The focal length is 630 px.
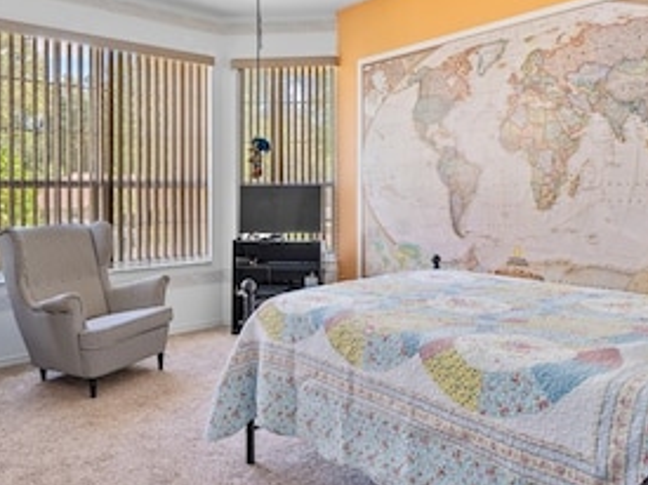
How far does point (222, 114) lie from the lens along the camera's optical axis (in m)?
5.46

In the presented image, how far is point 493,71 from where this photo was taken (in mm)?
3894

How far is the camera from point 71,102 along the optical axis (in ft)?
15.4

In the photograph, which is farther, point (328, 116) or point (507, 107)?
point (328, 116)

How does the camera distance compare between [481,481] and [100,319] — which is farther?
[100,319]

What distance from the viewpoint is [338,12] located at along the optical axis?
509 centimetres

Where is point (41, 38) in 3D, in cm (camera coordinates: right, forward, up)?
(-205, 447, 150)

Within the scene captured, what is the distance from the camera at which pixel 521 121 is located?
3.75m

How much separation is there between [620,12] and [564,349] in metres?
2.15

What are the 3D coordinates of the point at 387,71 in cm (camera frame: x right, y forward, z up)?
(48, 465, 130)

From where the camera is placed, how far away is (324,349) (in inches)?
98.9

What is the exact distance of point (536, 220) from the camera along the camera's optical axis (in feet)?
12.2

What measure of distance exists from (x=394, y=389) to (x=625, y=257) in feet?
5.90

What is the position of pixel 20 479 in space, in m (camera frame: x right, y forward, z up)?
(-1.29, 2.79, -0.99)

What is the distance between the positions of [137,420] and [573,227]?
102 inches

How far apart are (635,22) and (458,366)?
2.26m

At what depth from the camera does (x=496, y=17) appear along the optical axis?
3.88 meters

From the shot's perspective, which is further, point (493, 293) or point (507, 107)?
point (507, 107)

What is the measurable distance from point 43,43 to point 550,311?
394cm

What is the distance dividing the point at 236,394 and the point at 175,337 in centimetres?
252

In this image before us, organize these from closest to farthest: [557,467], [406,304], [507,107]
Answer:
[557,467]
[406,304]
[507,107]

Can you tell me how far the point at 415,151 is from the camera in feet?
14.6

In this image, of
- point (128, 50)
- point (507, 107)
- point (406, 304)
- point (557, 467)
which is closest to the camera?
point (557, 467)
